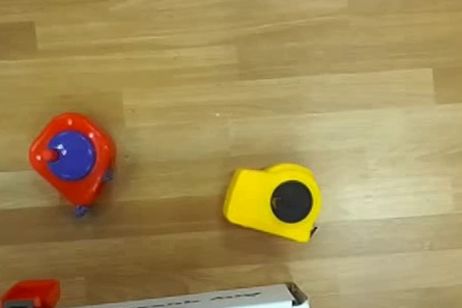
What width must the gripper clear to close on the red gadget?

5.7 centimeters.

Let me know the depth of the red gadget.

52.3 centimeters.

